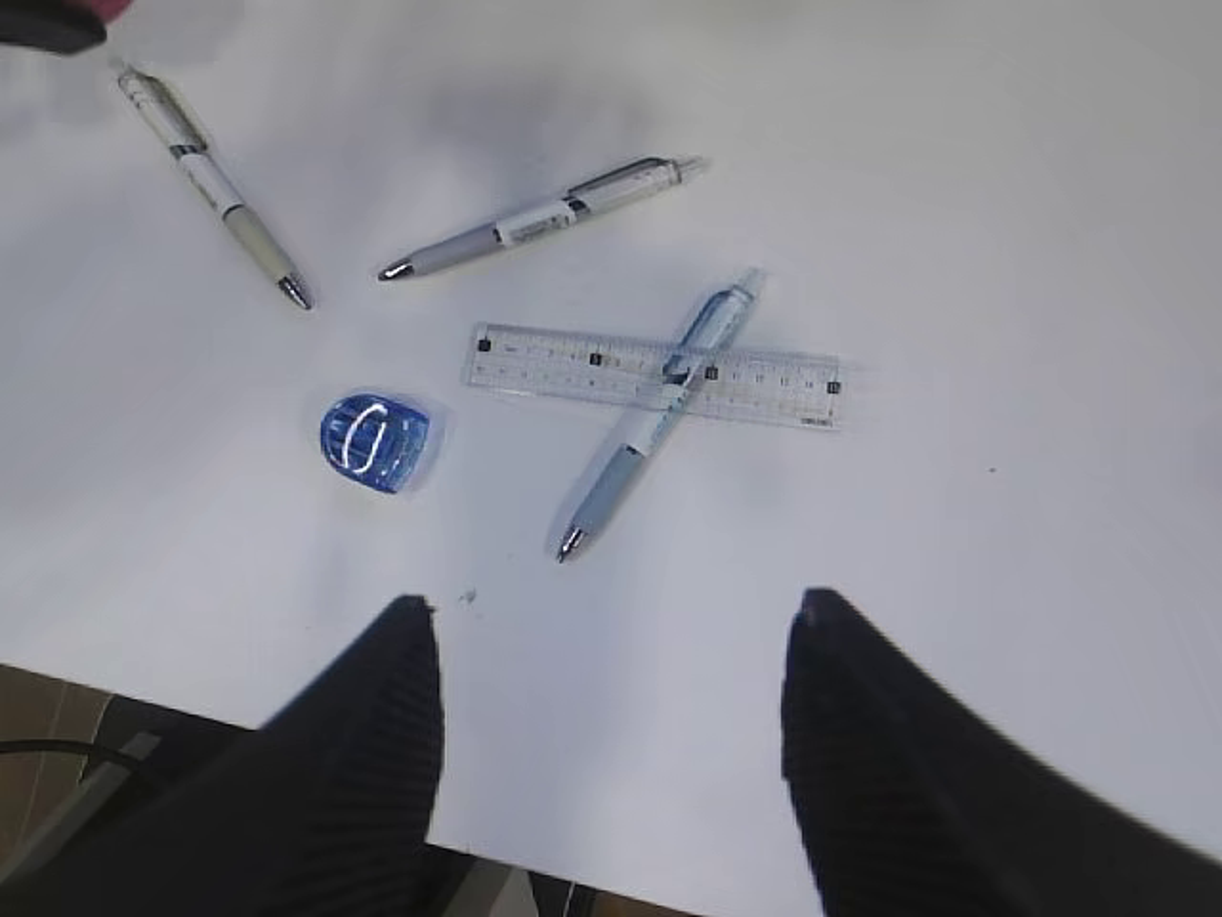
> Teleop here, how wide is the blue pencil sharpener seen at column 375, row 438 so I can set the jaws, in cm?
Probably around 4.3 centimetres.
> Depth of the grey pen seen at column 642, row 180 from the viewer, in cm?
Estimated at 40.6 centimetres.
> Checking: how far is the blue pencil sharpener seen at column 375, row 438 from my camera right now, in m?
The camera is 0.383 metres from the blue pencil sharpener seen at column 375, row 438.
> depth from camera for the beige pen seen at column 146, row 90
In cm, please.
Estimated at 42.0 centimetres.
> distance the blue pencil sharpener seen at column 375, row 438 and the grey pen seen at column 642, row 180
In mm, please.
I'd say 158 millimetres.
